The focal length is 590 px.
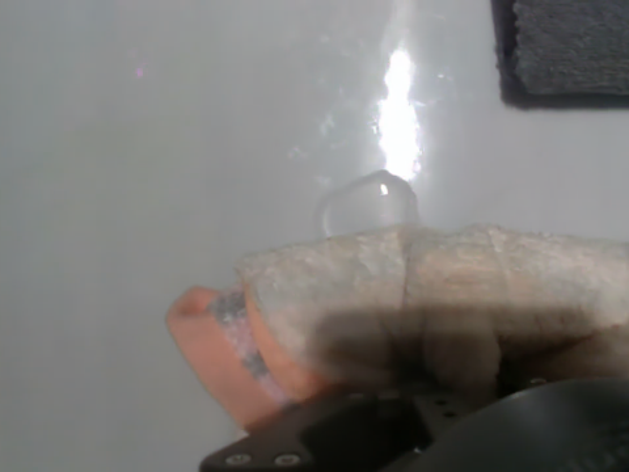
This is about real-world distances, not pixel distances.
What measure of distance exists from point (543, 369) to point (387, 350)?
0.132ft

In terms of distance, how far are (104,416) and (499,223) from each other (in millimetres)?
183

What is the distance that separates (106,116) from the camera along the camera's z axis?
25.4 cm

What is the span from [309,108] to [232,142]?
3.5 cm

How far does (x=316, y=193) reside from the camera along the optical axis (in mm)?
246

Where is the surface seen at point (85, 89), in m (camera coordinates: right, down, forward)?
(-0.094, -0.061, 0.255)

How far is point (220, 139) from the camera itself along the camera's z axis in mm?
250

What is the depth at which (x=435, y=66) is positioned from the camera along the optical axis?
0.791 feet

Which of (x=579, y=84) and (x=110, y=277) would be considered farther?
(x=110, y=277)

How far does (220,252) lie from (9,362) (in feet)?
0.329

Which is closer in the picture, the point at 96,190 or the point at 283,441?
the point at 283,441

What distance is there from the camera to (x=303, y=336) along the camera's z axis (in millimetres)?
160

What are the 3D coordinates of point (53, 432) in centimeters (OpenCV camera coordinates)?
(-10.9, 8.2, 25.7)

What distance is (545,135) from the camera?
0.237 metres

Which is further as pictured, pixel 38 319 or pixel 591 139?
pixel 38 319

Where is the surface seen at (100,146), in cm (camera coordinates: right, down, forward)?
(-8.9, -3.7, 25.4)

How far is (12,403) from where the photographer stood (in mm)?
259

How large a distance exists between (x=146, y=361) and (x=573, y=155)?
0.196 meters

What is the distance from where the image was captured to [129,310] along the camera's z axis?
25.4 cm

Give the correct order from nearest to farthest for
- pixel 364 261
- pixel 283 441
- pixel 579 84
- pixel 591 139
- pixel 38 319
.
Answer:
pixel 283 441, pixel 364 261, pixel 579 84, pixel 591 139, pixel 38 319

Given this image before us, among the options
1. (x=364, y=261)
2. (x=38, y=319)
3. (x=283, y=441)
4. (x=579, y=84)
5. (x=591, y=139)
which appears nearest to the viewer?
(x=283, y=441)

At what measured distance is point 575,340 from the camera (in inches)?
5.89

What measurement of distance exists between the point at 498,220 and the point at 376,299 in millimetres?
101
